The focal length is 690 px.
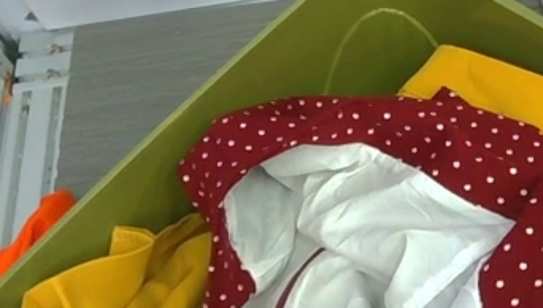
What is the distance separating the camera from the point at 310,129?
1.106 feet

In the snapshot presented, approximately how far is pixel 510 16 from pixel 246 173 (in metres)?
0.176

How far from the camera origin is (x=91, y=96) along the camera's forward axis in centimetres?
60.9

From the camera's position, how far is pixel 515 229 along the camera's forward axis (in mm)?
274

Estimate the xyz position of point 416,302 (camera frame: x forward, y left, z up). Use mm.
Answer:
(286, -62, -62)

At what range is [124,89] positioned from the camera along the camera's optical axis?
60.5 cm

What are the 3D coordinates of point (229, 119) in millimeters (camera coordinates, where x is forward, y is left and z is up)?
(367, 21, 18)

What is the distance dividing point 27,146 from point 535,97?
0.424m

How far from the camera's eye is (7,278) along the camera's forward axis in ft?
1.183

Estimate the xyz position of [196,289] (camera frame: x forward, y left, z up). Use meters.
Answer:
(0.341, 0.036, -0.066)

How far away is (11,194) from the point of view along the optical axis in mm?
587

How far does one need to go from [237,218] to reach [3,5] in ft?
1.368

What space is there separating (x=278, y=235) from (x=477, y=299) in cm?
10.6

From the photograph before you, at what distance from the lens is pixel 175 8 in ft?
2.124

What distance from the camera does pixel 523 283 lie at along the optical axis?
26.0 centimetres

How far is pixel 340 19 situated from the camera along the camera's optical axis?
1.403 ft
